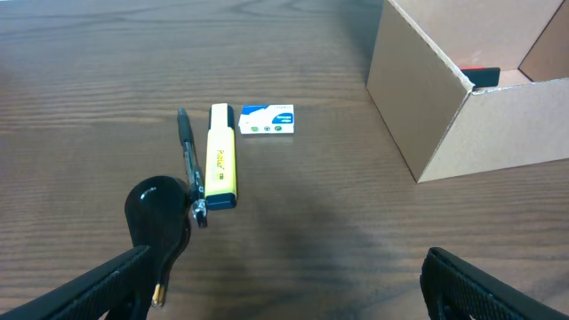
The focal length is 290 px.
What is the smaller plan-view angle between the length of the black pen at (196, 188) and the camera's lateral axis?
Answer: Roughly 71°.
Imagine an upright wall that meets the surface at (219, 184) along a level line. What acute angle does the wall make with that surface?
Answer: Roughly 86°.
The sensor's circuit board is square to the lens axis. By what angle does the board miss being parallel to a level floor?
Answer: Roughly 38°.
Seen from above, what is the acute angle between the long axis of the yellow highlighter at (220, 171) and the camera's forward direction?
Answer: Roughly 5°.
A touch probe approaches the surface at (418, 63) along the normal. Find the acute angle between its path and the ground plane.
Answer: Roughly 1°.
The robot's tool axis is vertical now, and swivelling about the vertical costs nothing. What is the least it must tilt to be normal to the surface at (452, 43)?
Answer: Roughly 89°.
